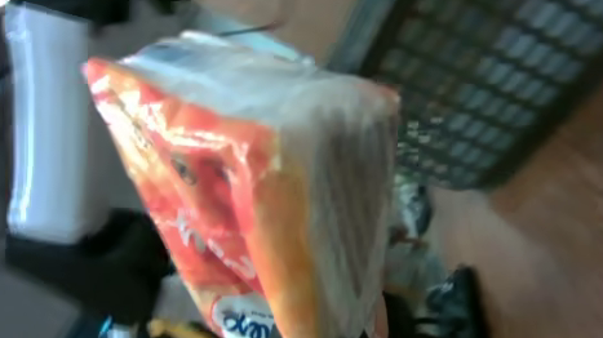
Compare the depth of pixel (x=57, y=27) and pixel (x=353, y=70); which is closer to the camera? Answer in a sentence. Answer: From the camera's viewpoint, the closer of pixel (x=57, y=27) and pixel (x=353, y=70) is pixel (x=57, y=27).
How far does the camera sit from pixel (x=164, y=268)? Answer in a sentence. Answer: Measured from the camera, pixel (x=164, y=268) is 15.2 in away.
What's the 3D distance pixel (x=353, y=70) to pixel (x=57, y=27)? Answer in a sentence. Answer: Pixel (x=57, y=27) lies at a distance from pixel (x=353, y=70) of about 10.8 in.
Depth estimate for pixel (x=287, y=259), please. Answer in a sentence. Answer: Relative to the camera, pixel (x=287, y=259) sits at a depth of 2.6 in.
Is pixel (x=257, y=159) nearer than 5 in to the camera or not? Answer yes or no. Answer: yes
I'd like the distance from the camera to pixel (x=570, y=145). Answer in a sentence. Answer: The depth at pixel (x=570, y=145) is 18.4 in.
